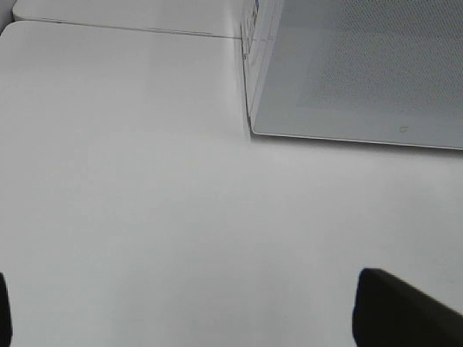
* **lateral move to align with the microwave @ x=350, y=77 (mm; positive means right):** +178
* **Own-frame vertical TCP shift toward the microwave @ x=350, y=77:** up
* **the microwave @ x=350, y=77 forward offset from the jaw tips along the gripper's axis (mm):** 355
